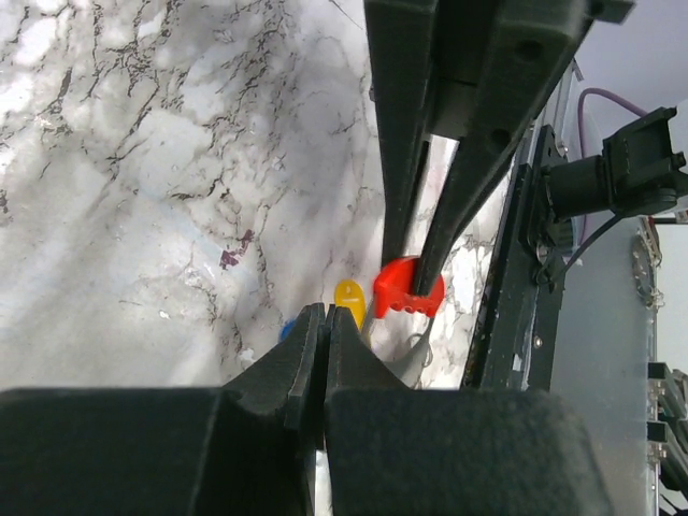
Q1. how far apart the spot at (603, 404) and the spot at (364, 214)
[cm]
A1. approx 48.8 cm

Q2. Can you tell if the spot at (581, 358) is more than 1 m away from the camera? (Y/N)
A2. N

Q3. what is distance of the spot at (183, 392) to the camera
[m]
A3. The spot at (183, 392) sits about 0.033 m away.

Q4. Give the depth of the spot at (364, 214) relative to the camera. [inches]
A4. Around 10.7 in.

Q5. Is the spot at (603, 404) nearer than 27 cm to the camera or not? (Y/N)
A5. N

